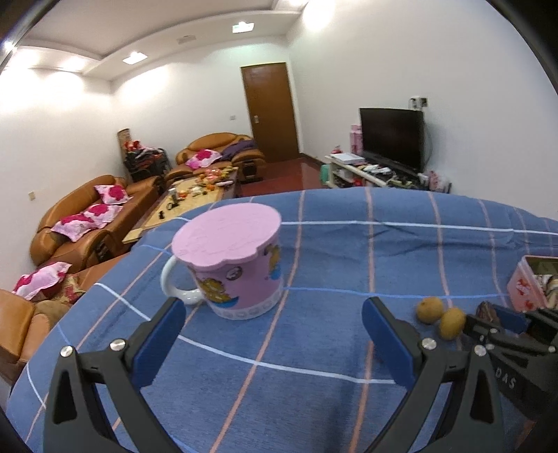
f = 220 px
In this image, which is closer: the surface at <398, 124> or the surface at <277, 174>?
The surface at <398, 124>.

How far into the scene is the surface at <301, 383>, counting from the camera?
Approx. 13.1 centimetres.

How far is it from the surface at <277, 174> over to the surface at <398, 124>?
Approx. 236.8 centimetres.

